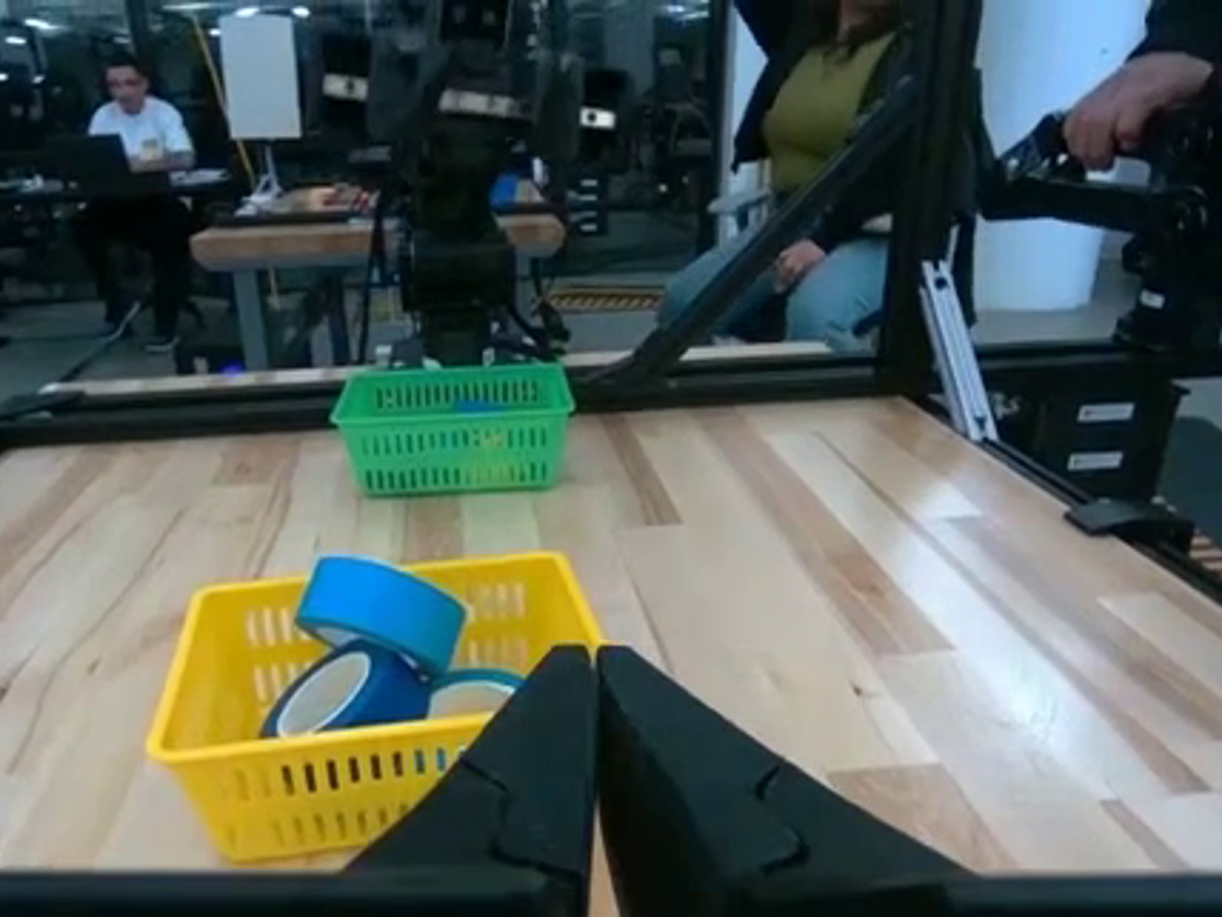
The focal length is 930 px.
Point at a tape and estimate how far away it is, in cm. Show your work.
Pixel: (369, 601)
Edge pixels: (305, 587), (457, 637)
Size in pixels = √((457 − 305)² + (637 − 587)²) = 160 px
Actual size ≈ 5.8 cm
Distance = focal length × actual size ÷ size in pixels = 930 × 5.8 ÷ 160 = 33.7 cm
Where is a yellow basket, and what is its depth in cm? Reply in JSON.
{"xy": [306, 795], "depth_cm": 29.5}
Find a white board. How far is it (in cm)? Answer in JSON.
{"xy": [266, 89], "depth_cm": 203.0}
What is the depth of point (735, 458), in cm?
64.4
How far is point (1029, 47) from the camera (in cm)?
366.5
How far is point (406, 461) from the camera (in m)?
0.591
